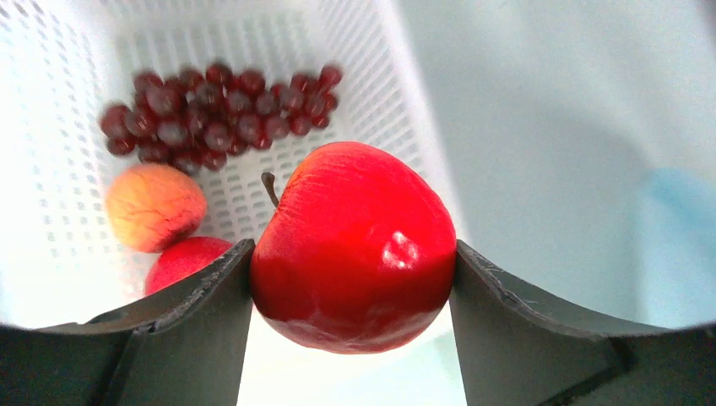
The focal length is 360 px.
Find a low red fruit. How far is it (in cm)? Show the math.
Location: (184, 260)
Edge pixels: (145, 280), (220, 239)
Size in the image = √((220 − 145)² + (280 − 239)²) = 85 px
Real size ≈ 5.6 cm
Distance = focal length × real size / size in the image = 360 × 5.6 / 85 = 23.7 cm
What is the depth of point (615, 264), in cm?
39.4
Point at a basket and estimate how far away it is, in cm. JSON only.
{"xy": [397, 101], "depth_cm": 27.2}
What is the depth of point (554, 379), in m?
0.065
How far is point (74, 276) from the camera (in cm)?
22.4
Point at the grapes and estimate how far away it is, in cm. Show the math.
Location: (215, 111)
Edge pixels: (101, 130), (338, 100)
Size in the image = √((338 − 101)² + (130 − 100)²) = 239 px
Real size ≈ 18.6 cm
Distance = focal length × real size / size in the image = 360 × 18.6 / 239 = 28.0 cm
